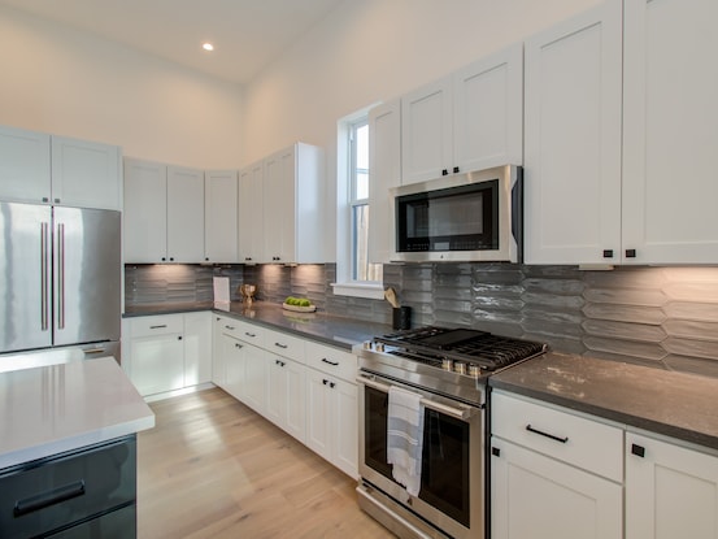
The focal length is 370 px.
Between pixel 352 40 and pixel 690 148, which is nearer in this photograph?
pixel 690 148

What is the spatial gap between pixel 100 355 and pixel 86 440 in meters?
2.82

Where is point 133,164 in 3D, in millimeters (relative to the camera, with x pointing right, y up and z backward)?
(-2380, 1111, -3976)

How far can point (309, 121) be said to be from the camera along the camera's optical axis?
3.84 metres

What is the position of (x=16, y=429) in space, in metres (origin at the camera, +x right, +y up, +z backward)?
(-0.94, -0.44, -1.04)

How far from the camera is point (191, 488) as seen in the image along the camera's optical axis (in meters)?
2.39

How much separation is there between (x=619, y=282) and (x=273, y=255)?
9.82 ft

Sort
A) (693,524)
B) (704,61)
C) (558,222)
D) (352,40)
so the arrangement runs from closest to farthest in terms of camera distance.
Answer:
(693,524)
(704,61)
(558,222)
(352,40)

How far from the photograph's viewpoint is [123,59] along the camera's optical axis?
4.20 m

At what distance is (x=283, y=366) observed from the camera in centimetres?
293

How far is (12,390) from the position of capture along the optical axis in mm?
1348

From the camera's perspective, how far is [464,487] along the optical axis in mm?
1613

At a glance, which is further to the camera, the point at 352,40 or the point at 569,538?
the point at 352,40

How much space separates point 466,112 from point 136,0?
3400mm

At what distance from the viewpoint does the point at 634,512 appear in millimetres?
1180

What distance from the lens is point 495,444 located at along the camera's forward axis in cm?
155

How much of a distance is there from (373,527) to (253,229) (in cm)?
311

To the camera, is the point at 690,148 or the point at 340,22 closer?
the point at 690,148

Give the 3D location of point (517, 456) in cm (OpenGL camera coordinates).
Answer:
(64, -75, -148)

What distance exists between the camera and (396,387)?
189 centimetres

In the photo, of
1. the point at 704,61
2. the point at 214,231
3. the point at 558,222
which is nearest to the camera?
the point at 704,61

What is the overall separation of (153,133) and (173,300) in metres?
1.98

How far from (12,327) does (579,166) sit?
13.2 ft
